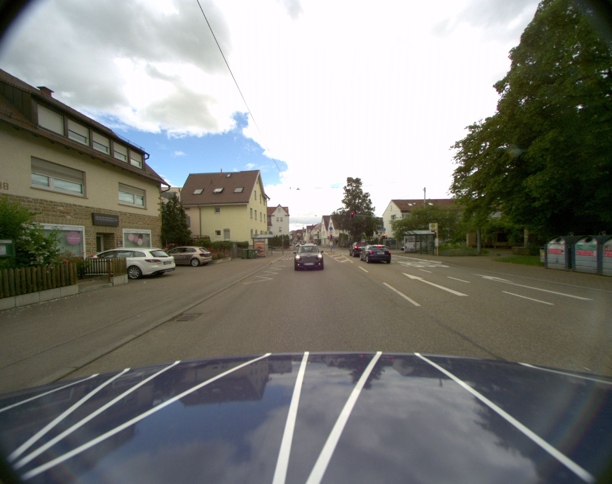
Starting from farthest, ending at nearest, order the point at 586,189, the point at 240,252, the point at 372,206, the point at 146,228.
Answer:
1. the point at 372,206
2. the point at 240,252
3. the point at 146,228
4. the point at 586,189

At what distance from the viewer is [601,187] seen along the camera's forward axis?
457 inches

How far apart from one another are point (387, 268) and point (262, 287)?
32.2 ft

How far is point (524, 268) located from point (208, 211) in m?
30.7

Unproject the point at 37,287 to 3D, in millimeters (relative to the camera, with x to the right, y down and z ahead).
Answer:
(-7497, 1205, 5979)

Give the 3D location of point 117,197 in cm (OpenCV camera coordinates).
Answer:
(-1253, -309, 1417)

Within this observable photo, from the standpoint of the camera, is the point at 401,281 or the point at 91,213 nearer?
the point at 401,281

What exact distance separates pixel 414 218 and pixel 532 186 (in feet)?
55.5

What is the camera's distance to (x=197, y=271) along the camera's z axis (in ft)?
45.0

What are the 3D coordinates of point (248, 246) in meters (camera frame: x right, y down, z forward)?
(-7.63, 0.29, 27.82)

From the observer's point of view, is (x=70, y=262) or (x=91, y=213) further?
(x=91, y=213)

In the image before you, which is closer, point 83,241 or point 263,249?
point 83,241

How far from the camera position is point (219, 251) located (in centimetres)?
2043

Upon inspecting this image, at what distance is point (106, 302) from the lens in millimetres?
6628

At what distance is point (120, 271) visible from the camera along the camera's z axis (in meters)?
8.65

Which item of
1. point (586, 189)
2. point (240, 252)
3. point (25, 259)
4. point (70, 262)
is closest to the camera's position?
point (25, 259)

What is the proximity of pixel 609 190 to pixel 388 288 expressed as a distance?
44.8 feet

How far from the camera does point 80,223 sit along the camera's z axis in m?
11.8

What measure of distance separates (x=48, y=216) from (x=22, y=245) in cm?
676

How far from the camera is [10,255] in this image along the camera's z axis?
222 inches

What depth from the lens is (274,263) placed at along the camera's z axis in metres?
19.5

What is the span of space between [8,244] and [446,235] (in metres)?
34.5

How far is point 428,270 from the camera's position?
1346 centimetres
